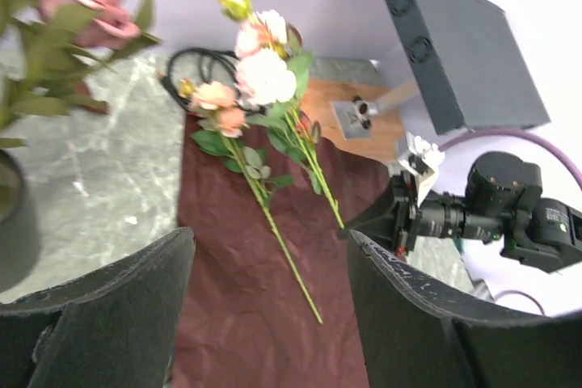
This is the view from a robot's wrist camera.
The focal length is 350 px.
Assuming the axes x right, y down, z forward, what is the location of the flower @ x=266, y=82 in cm relative to the camera?
(-1.8, -11.8, 36.3)
in camera coordinates (x right, y down, z forward), what is the position of the pink rose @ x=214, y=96? use cm.
(-10.7, -15.5, 54.2)
